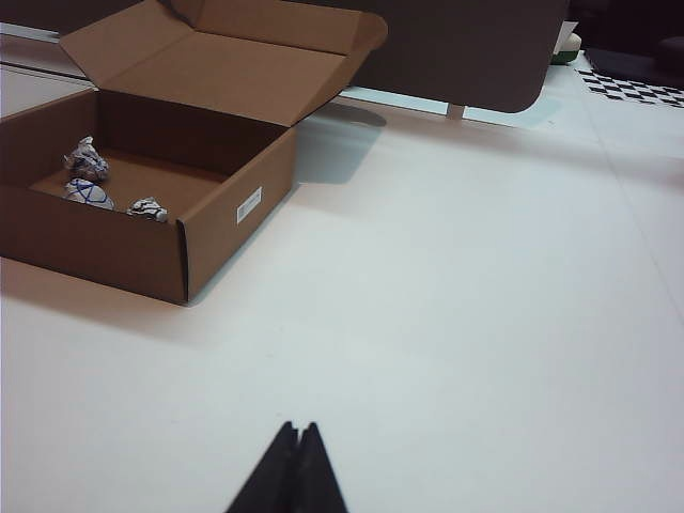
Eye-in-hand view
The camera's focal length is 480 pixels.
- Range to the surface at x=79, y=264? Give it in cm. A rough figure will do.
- 32 centimetres
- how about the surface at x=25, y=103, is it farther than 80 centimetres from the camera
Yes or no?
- No
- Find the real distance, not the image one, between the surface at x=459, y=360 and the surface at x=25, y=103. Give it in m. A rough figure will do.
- 0.57 metres
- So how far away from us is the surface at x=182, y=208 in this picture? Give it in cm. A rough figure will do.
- 41 centimetres
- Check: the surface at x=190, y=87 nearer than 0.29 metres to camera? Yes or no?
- No
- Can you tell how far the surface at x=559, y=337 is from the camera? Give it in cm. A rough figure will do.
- 33 centimetres
